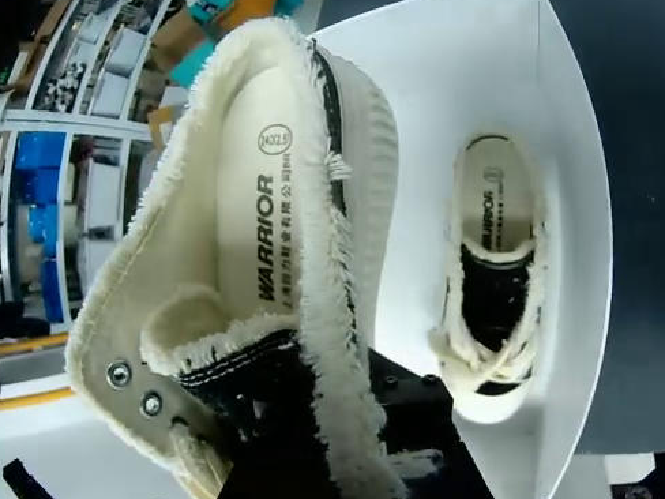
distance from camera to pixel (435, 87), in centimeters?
Close to 25.0cm.

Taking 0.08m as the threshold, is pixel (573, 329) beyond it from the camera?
yes

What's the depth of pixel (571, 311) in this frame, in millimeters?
I'd estimate 196mm.

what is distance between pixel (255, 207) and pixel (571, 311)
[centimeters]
About 27.6cm.

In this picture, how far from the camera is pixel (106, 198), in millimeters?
Close to 1332mm.

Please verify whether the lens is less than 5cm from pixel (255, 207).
no

